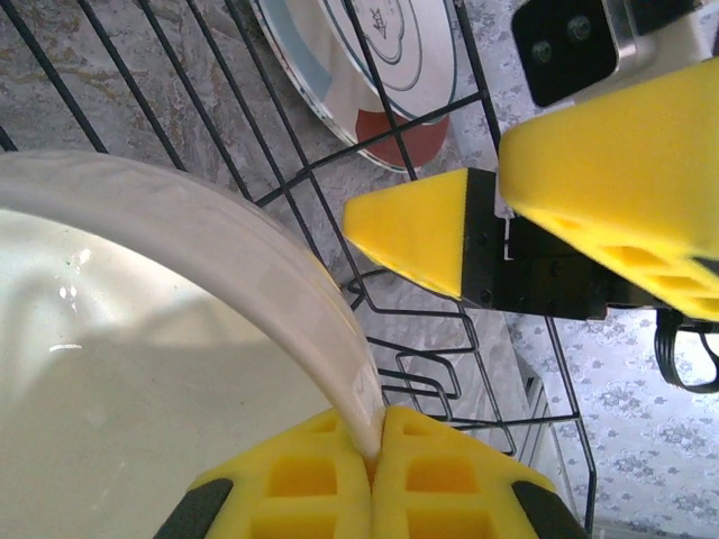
the point at 643,78 observed depth:
155 mm
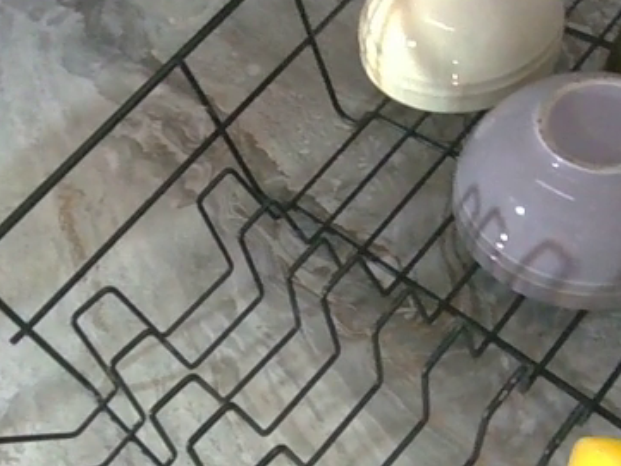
the point at 257,153 observed depth:
430 mm
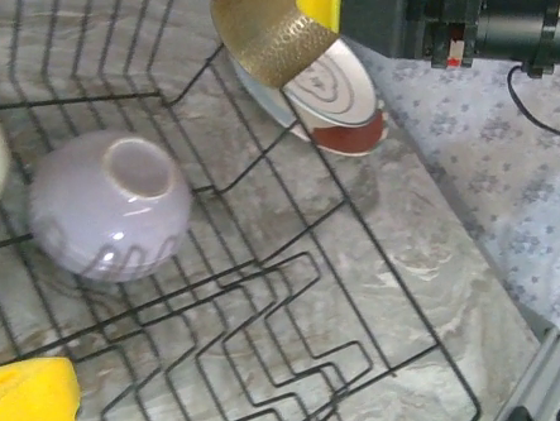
the point at 209,109 observed depth:
552 mm
